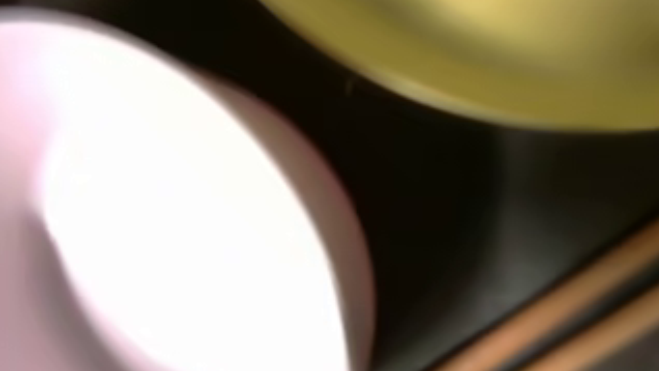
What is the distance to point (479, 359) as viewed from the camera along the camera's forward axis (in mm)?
149

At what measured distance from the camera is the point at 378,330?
0.157 metres

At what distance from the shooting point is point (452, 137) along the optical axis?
0.466ft

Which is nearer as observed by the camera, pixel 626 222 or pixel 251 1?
pixel 626 222

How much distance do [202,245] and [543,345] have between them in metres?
0.084

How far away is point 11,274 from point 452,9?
12.5 cm

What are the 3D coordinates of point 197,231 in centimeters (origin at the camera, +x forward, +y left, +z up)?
(16.7, 3.1, -1.1)

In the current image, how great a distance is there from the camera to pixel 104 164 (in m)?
0.172

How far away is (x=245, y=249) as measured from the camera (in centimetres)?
16.3

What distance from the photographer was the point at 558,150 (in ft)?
0.441

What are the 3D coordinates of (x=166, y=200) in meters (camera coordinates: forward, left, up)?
(0.168, 0.038, -0.004)

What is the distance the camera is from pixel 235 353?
0.170 metres

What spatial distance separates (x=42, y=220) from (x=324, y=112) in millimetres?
80

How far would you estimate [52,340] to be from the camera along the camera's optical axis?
184 millimetres

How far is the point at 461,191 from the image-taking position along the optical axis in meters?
0.144

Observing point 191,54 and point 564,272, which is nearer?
point 564,272

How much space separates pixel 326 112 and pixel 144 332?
0.077 metres

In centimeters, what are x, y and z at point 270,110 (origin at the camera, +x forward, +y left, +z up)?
(15.3, 1.2, 1.6)

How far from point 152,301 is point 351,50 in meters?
0.085

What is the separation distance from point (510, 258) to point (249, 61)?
7.3 centimetres
